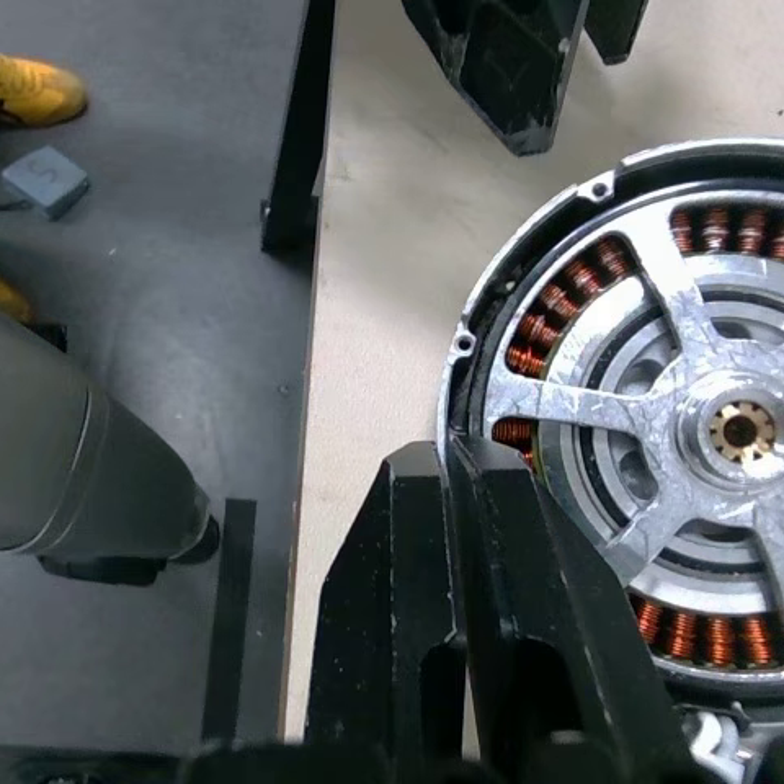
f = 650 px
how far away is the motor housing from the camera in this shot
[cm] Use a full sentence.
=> The image puts the motor housing at a depth of 11.0 cm.
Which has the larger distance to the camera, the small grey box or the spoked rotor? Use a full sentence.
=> Between the spoked rotor and the small grey box, the one that lies farther from the camera is the small grey box.
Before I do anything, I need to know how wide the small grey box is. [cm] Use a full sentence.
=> To grasp the small grey box, the gripper must open about 8.8 cm.
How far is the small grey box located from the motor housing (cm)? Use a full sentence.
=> The small grey box and the motor housing sit about 87.4 cm from each other.
